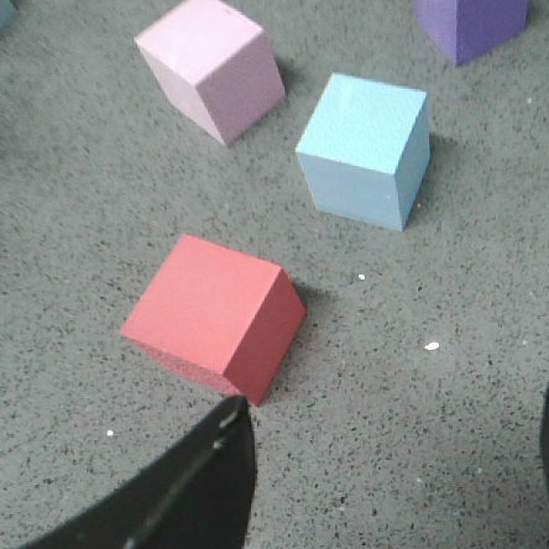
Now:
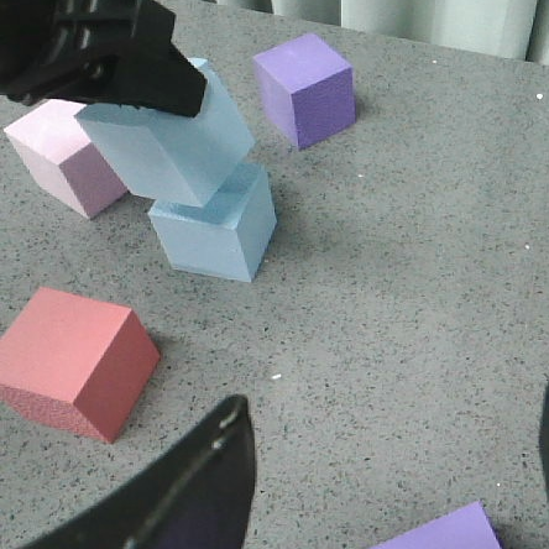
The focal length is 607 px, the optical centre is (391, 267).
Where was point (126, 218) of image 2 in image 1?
[265, 146]
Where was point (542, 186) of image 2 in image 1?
out of view
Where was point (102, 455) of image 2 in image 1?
hidden
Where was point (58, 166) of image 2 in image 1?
[194, 86]
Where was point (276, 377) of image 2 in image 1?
[432, 348]
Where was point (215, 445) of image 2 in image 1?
on the gripper
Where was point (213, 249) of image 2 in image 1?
[364, 194]
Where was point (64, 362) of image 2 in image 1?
[212, 327]
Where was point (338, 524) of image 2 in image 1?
[505, 530]
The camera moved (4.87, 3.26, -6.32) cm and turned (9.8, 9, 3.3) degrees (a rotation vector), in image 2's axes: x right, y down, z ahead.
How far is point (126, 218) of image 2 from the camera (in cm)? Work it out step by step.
Match in image 1: (265, 146)
Lens distortion: small
With the camera's turn undone = (265, 146) rotated by (-9.8, -9, -3.3) degrees = (160, 259)
Parallax in y = 259 − 218 = 41 px
Pixels from centre = 259 − 267 = -8 px
Depth = (focal length × move down − pixels from centre × move ahead) ÷ parallax = (607 × 3.26 − (-8) × (-6.32)) ÷ 41 = (1978.82 − 50.56) ÷ 41 = 1928.26 ÷ 41 = 47.0 cm
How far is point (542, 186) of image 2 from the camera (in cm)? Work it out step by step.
Match in image 1: out of view, so can't triangulate
Estimated depth ≈ 50.6 cm
